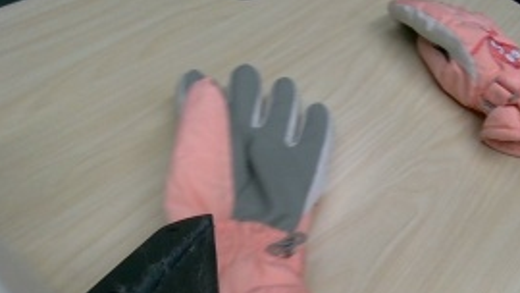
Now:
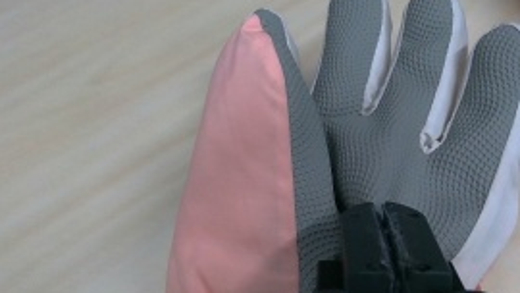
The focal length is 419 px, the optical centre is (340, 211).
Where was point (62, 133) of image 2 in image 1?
[162, 141]
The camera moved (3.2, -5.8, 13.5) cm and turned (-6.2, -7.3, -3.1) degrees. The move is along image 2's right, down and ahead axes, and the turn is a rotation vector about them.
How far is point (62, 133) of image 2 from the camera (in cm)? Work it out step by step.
In image 1: (162, 141)
Lens distortion: small
With the camera's turn undone = (162, 141) rotated by (6.2, 7.3, 3.1) degrees = (224, 89)
Shift in x = 224 - 62 = 162 px
Pixels from centre = 224 - 340 = -116 px
Depth = (focal length * move right - pixels from centre * move ahead) / shift = (419 * 3.2 - (-116) * 13.5) / 162 = (1340.8 - (-1566)) / 162 = 2906.8 / 162 = 17.9 cm
